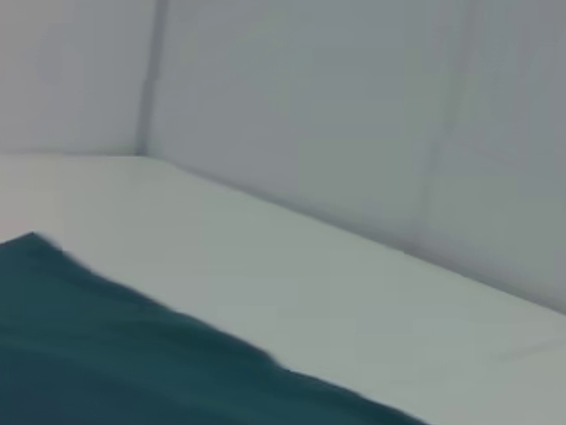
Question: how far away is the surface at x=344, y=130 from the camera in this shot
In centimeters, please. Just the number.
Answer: 109.5

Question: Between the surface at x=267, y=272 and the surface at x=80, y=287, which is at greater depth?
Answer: surface at x=267, y=272

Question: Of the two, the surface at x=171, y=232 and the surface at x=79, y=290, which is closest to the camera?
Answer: surface at x=79, y=290

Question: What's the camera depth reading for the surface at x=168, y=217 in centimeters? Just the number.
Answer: 99.0

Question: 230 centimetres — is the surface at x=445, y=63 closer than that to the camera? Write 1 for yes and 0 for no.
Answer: 1

